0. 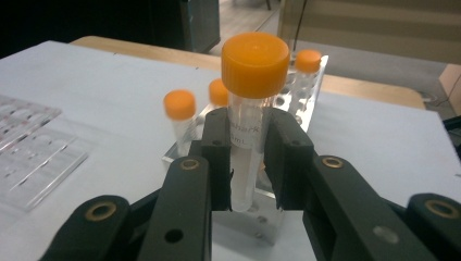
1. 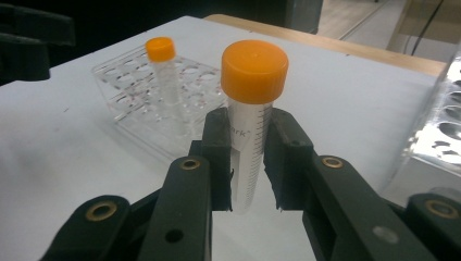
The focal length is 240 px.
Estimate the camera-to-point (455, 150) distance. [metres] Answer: 0.146
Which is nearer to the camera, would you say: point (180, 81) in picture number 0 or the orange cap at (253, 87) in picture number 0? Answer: orange cap at (253, 87) in picture number 0
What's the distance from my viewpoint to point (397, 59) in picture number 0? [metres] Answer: 2.078
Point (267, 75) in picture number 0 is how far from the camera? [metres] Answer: 0.060
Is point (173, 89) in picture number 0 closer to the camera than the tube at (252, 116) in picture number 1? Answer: No.
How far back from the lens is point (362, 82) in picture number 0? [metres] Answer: 0.460
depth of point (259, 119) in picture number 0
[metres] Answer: 0.080
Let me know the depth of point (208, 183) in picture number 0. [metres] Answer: 0.068
